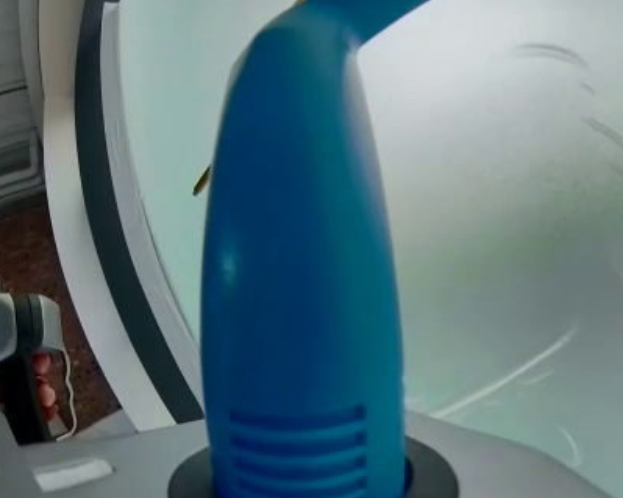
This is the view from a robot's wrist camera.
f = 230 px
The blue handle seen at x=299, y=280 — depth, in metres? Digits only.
0.039
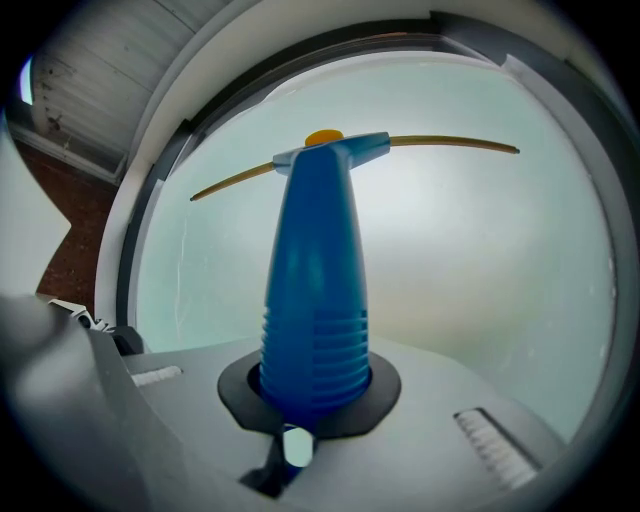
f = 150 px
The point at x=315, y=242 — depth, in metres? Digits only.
0.051
